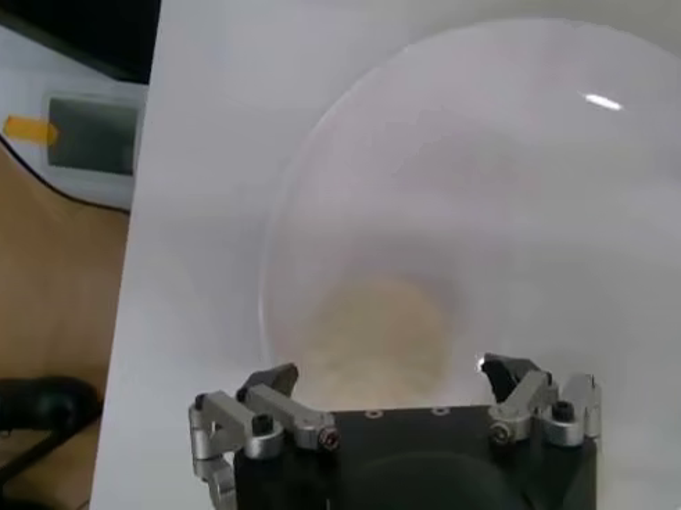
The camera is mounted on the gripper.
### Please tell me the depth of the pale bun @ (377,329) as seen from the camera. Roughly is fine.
28 cm

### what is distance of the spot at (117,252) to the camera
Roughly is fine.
105 cm

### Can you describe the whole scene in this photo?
A robot gripper with two metal-jointed fingers reaches over a white surface holding a large, pale round plate. A blurry, round beige item sits on the plate just ahead of the gripper. At the left are a brown floor, dark objects and a greyish-green panel with an orange strip beside it.

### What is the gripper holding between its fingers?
Nothing; its fingers are open and appear empty.

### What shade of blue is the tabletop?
It's white, not blue.

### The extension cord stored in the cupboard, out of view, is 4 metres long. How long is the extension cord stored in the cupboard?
4 metres

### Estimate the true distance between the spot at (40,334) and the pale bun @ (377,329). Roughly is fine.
106 cm

